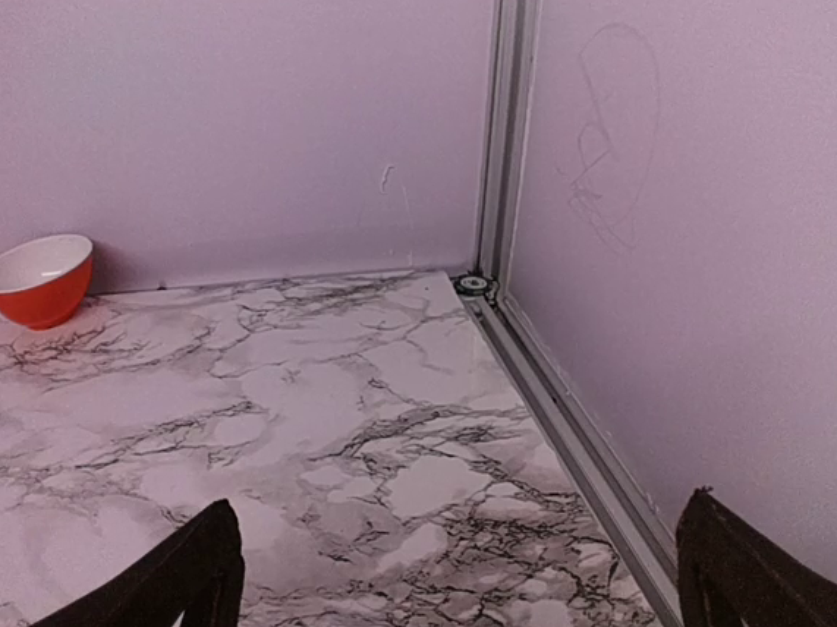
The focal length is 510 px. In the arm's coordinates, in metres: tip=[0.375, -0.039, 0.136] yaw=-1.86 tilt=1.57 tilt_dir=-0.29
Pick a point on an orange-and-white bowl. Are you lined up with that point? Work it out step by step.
Orange-and-white bowl: pixel (32, 299)
Going straight down, the gripper lands: below the image
Offset right in the image ≈ -0.335 m
Offset up in the image ≈ 0.213 m
Image right, in the arm's axes = (cos(yaw), sin(yaw)) = (cos(-1.86), sin(-1.86)) = (-0.285, -0.958)
Image up, in the arm's axes = (-sin(yaw), cos(yaw)) = (0.958, -0.285)
Move = offset right · image right + offset up · image up = -0.335 · (-0.285, -0.958) + 0.213 · (0.958, -0.285) = (0.300, 0.260) m
Goal = tip + move = (0.375, -0.039) + (0.300, 0.260) = (0.675, 0.221) m
Length of the move = √(0.300² + 0.260²) = 0.397 m
Lined up (within 0.02 m)? 0.397 ≥ 0.02, so no
